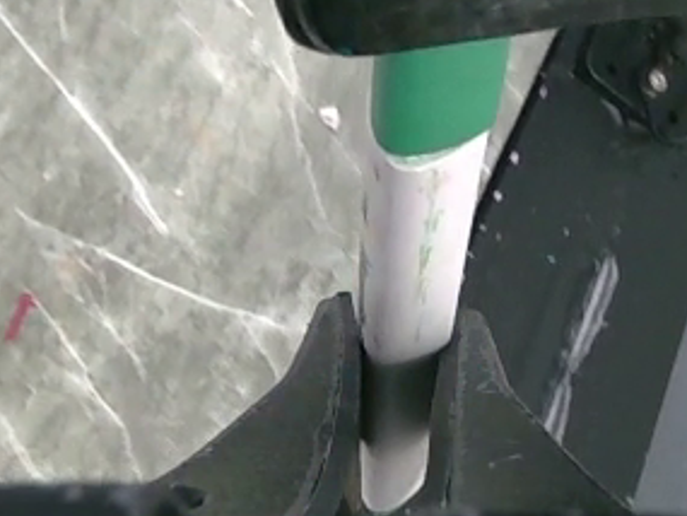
the point at [249, 97] camera depth (mm): 366
the point at [449, 500] ↔ the point at [249, 97] distance (mm): 302
real distance the point at [524, 382] to the point at [116, 95] (mm): 195
the point at [524, 382] depth from viewpoint (mm): 388
Distance (the point at [239, 300], the point at [338, 80]) (mm): 99
depth of the point at [116, 95] (mm): 346
